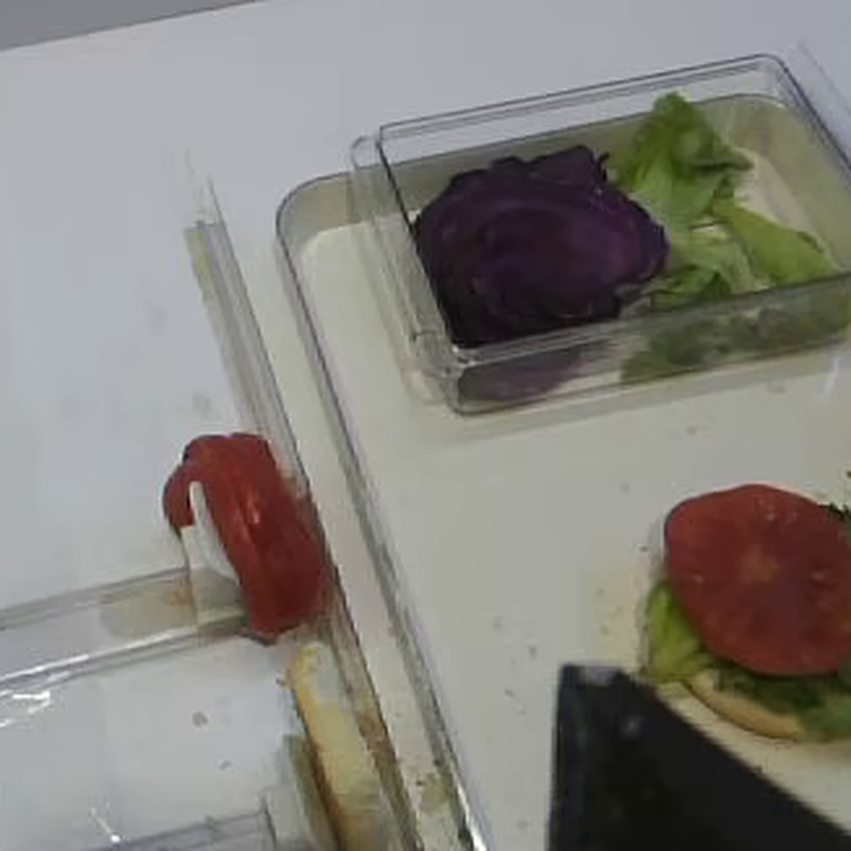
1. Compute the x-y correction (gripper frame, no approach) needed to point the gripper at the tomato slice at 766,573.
To line the gripper up with the tomato slice at 766,573 in its own frame, it should move 180 millimeters to the right and 130 millimeters down.
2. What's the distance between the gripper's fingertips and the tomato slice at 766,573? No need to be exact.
The gap from the gripper tips to the tomato slice at 766,573 is around 372 millimeters.
